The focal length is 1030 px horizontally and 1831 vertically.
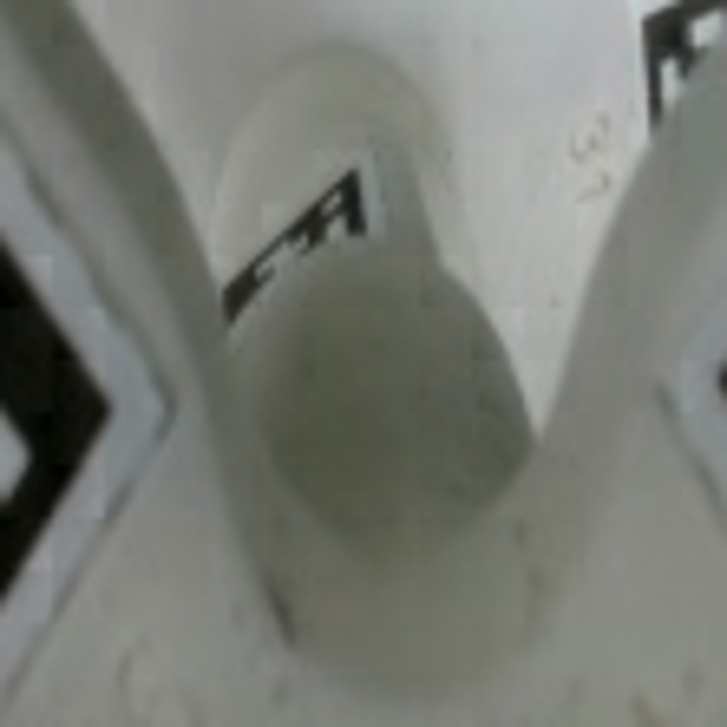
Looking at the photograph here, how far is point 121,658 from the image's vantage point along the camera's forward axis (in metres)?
0.06

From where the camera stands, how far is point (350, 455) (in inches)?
3.54

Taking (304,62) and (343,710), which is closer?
(343,710)

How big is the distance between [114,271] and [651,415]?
3.2cm

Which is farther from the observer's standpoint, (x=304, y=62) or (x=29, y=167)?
(x=304, y=62)

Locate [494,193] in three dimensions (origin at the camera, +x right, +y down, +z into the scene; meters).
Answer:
(0.021, -0.016, 0.169)

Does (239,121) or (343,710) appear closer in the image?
(343,710)

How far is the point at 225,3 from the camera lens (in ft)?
0.52

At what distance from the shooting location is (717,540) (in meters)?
0.06

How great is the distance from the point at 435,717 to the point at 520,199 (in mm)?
109

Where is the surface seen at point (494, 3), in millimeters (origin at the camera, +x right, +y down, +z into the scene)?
(20, -32, 163)

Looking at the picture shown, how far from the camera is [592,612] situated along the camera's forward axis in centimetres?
6.5

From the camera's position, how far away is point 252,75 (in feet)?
0.53

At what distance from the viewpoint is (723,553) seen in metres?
0.07

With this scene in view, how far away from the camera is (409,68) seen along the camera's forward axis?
16.5 centimetres

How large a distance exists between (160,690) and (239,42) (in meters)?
0.10

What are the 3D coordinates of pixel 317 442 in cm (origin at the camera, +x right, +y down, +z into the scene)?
(-0.4, 0.4, 9.2)

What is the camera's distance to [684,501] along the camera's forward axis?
6.4 cm

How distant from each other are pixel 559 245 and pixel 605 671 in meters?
0.11
